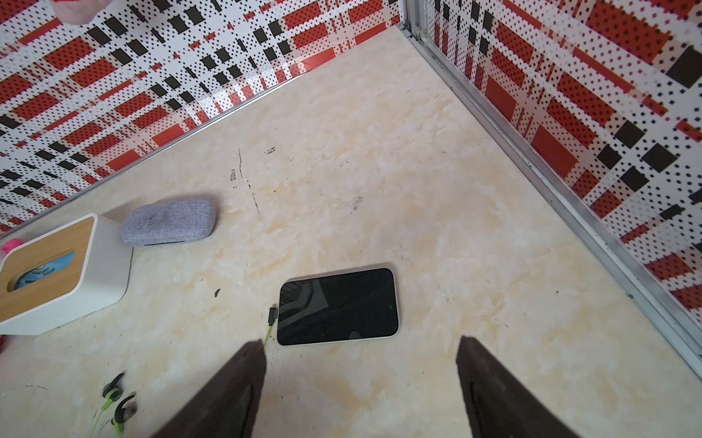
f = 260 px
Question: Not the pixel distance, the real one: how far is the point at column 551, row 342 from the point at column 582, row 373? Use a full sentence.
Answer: From the point at column 551, row 342 to the point at column 582, row 373 it is 3.0 cm.

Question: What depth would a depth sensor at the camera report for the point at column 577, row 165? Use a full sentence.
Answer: In this image, the depth of the point at column 577, row 165 is roughly 30.9 cm.

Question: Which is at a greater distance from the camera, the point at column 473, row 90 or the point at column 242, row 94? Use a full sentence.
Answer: Of the point at column 473, row 90 and the point at column 242, row 94, the one with the larger depth is the point at column 242, row 94.

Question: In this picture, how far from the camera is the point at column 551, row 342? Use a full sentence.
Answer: The image puts the point at column 551, row 342 at a depth of 24.2 cm.

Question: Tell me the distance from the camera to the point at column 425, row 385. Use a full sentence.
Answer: The point at column 425, row 385 appears at a camera distance of 25.7 cm.

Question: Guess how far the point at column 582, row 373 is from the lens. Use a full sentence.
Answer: The distance from the camera to the point at column 582, row 373 comes out to 22.7 cm.

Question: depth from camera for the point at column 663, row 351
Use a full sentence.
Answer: From the lens, the point at column 663, row 351 is about 21.8 cm away.

